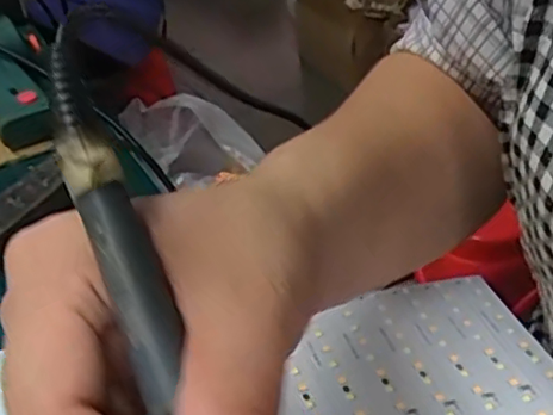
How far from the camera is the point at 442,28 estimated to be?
0.318 meters

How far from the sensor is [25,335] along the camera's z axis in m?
0.162

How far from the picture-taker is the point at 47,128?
1.509ft

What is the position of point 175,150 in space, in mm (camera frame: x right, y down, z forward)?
(-109, -61, 775)

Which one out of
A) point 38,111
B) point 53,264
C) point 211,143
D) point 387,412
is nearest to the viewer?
point 53,264

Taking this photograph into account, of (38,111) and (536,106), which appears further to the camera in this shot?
(38,111)

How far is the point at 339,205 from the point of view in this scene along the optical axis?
233 mm

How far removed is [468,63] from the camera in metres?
0.313

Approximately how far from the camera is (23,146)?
46.2 centimetres

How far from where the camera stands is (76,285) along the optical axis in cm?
16.7

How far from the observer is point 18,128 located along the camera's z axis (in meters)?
0.456

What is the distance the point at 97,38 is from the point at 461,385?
985 mm

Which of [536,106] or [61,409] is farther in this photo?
[536,106]

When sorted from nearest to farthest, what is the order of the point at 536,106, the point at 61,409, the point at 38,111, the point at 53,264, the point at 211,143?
the point at 61,409, the point at 53,264, the point at 536,106, the point at 38,111, the point at 211,143

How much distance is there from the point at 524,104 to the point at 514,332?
12.6 centimetres

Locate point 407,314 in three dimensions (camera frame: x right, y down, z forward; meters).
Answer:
(0.061, 0.050, 0.332)

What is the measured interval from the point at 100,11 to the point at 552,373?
1.008m

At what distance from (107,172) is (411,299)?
0.209m

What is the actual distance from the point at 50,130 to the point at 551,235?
33.6cm

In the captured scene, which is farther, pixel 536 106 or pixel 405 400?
pixel 405 400

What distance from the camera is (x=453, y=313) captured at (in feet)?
1.095

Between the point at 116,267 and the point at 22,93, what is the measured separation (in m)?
0.335

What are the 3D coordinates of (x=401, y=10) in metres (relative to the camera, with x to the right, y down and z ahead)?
(0.326, -0.516, 1.877)
